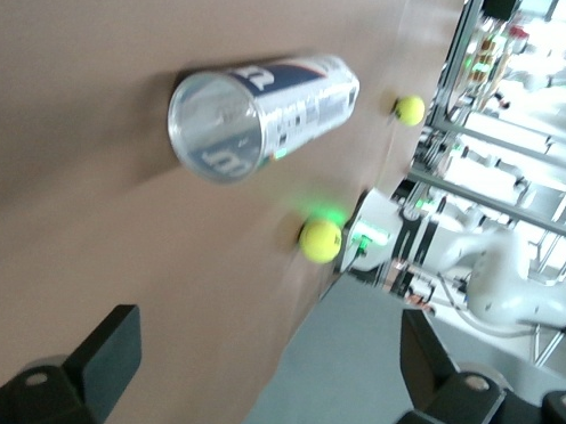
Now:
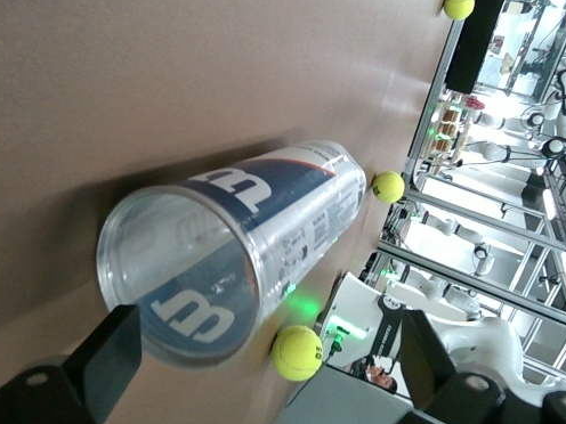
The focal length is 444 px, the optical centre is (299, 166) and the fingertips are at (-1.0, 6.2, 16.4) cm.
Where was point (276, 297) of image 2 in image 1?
[275, 144]
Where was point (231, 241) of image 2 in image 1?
[250, 119]
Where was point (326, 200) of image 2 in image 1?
[319, 94]
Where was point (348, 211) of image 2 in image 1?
[339, 105]
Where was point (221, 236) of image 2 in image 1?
[245, 117]
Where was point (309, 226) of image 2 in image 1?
[302, 106]
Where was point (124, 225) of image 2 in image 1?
[186, 101]
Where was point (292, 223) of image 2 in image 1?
[290, 104]
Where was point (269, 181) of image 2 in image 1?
[276, 76]
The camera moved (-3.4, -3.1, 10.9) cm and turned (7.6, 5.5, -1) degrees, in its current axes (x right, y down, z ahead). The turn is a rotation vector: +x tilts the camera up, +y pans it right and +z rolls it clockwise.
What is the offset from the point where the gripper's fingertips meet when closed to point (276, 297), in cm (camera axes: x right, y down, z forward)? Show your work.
In image 1: (275, 144)
Lens distortion: small
Without the rotation = (275, 144) rotated by (-7.6, -5.5, 1) degrees = (232, 202)
Shift in y = 202 - 297 = -95 px
Pixels from centre = 202 - 166 = 36 px
Depth = (focal length * move down - pixels from centre * move ahead) / shift = (444 * (-3.1) - 36 * 10.9) / (-95) = (-1376.4 - 392.4) / (-95) = -1768.8 / (-95) = 18.6 cm
Right of the camera = (x - centre x) * depth / focal length = (276 - 299) * 18.6 / 444 = -1.0 cm
Down from the camera = (y - centre y) * depth / focal length = (297 - 166) * 18.6 / 444 = 5.5 cm
Offset = (right, down, depth) - fingertips = (-1.0, 5.5, 18.6) - (-1.0, 6.2, 16.4) = (0.0, -0.7, 2.2) cm
Between the fingers? no
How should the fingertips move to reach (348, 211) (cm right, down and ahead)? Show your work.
In image 1: (339, 105)
Lens distortion: small
Without the rotation = (339, 105) rotated by (-7.6, -5.5, 1) degrees = (297, 165)
Shift in x = 297 - 348 = -51 px
Pixels from centre = 297 - 299 = -2 px
Depth = (focal length * move right - pixels from centre * move ahead) / shift = (444 * (-3.4) - (-2) * 10.9) / (-51) = (-1509.6 - (-21.8)) / (-51) = -1487.8 / (-51) = 29.2 cm
Right of the camera = (x - centre x) * depth / focal length = (348 - 299) * 29.2 / 444 = 3.2 cm
Down from the camera = (y - centre y) * depth / focal length = (211 - 166) * 29.2 / 444 = 3.0 cm
Offset = (right, down, depth) - fingertips = (3.2, 3.0, 29.2) - (-1.0, 6.2, 16.4) = (4.2, -3.2, 12.8) cm
Between the fingers? no
